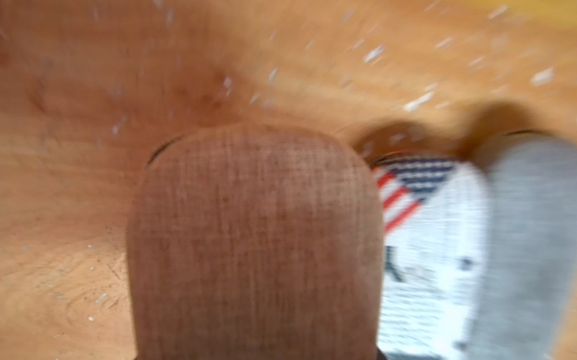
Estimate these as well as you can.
- Given pixel (417, 341) and pixel (71, 30), return the one closer to the camera. Reply in plain English.
- Pretty sure it's pixel (71, 30).
- What's the depth of pixel (450, 124) in this frame? Round it. Reply in plain English.
- Roughly 0.16 m from the viewpoint.
- Could you estimate how far pixel (63, 217) is from the camera? Round it. Reply in plain English.
- That's 0.12 m.
- how far away is pixel (362, 125) from the camera in this shot
Round it. Reply in plain English.
- Its depth is about 0.15 m.
- What distance is pixel (65, 321) from the camera at? Round it. Reply in plain English.
- It's about 0.12 m away.
- How far away from the viewer does pixel (58, 177) sit? Round it. Reply in plain English.
- The camera is 0.11 m from pixel (58, 177).
- How far are pixel (362, 125) and pixel (65, 321) from each other? Round it. Reply in plain English.
- Close to 0.18 m.
